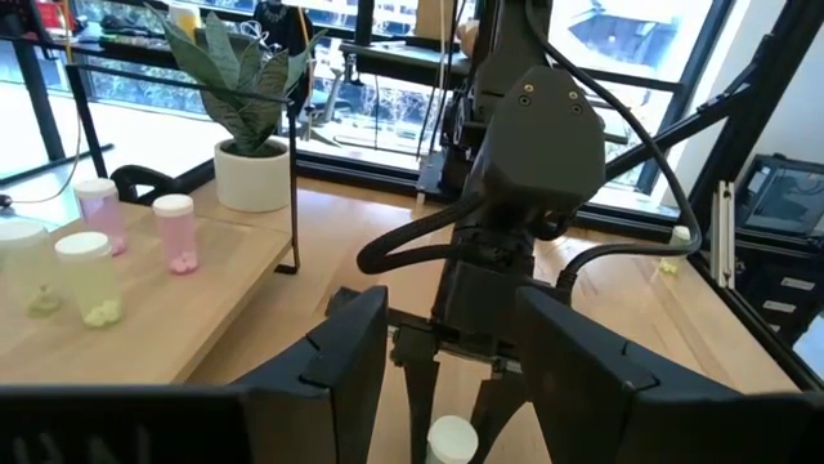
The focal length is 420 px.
- the round white cap near (93, 188) fingertip range: 34.3 cm.
